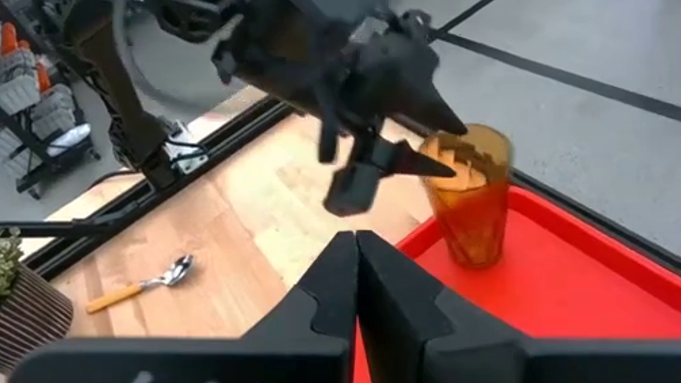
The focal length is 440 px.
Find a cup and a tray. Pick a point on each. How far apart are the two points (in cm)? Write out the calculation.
Cup: pixel (467, 196), depth ≈ 41.4 cm
Tray: pixel (573, 286), depth ≈ 46.5 cm
Gap across the image ≈ 16.7 cm
Depth gap = 46.5 - 41.4 = 5.1 cm
Distance = √(gap across the image² + depth gap²) = √(16.7² + 5.1²) = 17.5 cm
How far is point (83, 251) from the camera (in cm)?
74.2
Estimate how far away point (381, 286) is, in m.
0.077
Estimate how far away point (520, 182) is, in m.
0.557
